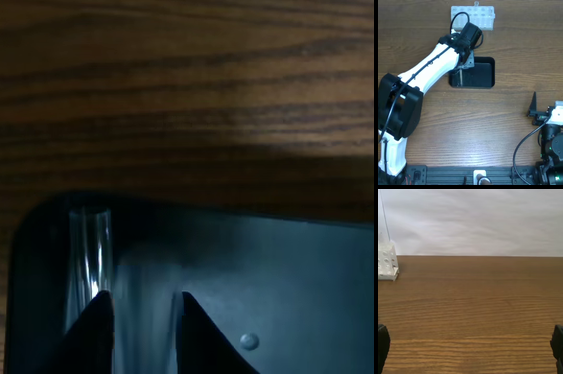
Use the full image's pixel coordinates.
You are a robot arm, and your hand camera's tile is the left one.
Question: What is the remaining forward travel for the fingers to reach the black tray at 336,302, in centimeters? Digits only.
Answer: 4.0

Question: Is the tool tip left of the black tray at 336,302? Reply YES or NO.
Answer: YES

